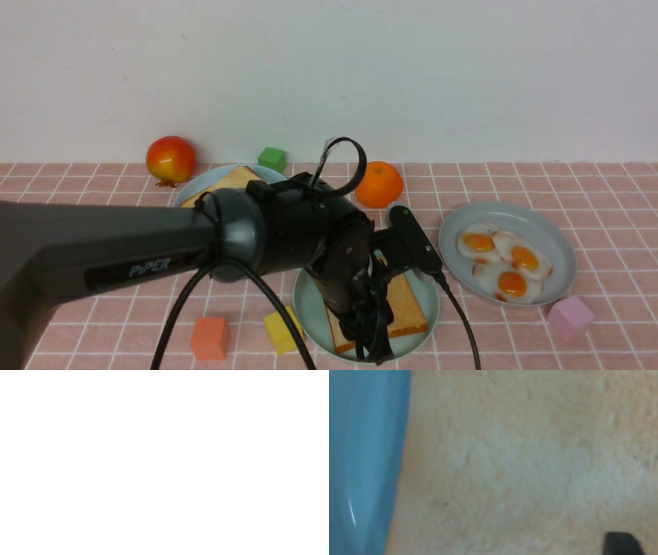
the surface at column 643, row 383 distance to camera ... 0.149m
the plate located at column 339, row 448 distance to camera ... 0.191m
the surface at column 360, row 486 distance to camera ... 0.192m
the surface at column 378, row 497 distance to camera ... 0.190m
the surface at column 405, row 465 distance to camera ... 0.170m
the surface at column 639, row 399 distance to camera ... 0.148m
the surface at column 651, row 391 z distance from camera ... 0.147m
